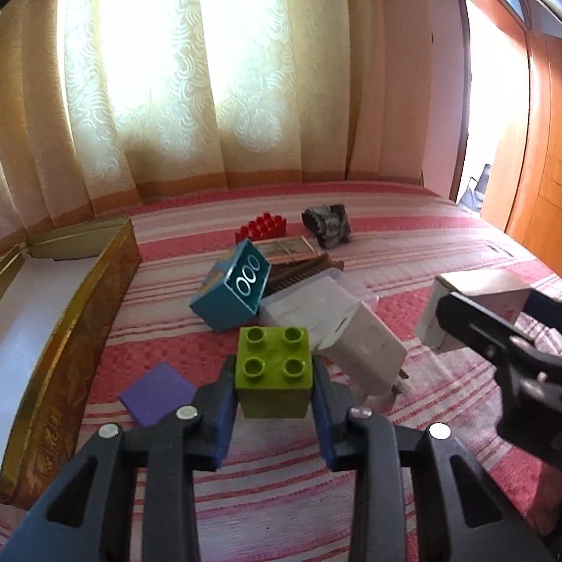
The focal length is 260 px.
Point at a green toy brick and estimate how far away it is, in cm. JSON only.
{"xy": [273, 373], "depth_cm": 10.1}
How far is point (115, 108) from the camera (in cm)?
30.8
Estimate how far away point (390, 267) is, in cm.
26.9
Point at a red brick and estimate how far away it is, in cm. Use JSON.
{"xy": [262, 227], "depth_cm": 28.8}
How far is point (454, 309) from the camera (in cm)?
10.0
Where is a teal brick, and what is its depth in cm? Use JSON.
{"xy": [231, 290], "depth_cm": 16.5}
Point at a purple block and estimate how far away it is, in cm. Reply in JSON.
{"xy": [156, 394], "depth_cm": 13.0}
